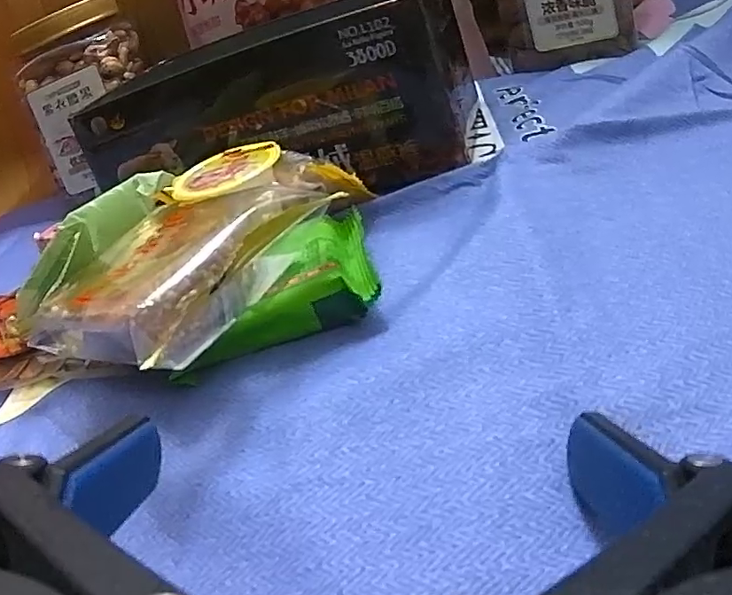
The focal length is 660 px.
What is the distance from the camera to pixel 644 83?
0.942ft

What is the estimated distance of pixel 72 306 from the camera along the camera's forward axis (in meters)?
0.219

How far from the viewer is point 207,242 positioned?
212 millimetres

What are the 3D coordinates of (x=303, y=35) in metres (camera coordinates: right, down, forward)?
(-0.028, -0.119, 0.282)

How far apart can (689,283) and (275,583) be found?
5.74 inches

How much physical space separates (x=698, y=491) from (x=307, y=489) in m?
0.109

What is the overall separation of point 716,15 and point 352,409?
366mm

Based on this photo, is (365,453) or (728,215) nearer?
(365,453)

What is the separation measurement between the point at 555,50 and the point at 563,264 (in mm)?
258

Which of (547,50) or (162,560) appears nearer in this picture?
(162,560)

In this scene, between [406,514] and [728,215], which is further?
[728,215]

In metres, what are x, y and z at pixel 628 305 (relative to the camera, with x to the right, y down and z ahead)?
(0.079, 0.003, 0.187)

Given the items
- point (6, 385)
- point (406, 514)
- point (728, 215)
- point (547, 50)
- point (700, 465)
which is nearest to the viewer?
point (700, 465)

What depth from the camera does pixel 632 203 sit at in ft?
0.760

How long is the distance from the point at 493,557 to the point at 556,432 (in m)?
0.039

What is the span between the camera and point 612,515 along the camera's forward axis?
0.115 m

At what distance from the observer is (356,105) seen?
0.297 metres

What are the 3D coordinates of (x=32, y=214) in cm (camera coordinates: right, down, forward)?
(-28.5, -6.9, 51.1)

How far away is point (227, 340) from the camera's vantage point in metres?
0.220

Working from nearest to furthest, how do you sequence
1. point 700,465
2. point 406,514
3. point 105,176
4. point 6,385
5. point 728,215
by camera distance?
point 700,465 → point 406,514 → point 728,215 → point 6,385 → point 105,176

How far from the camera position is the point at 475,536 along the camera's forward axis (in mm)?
141

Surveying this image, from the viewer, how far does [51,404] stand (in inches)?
9.31

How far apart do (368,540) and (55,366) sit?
170 millimetres
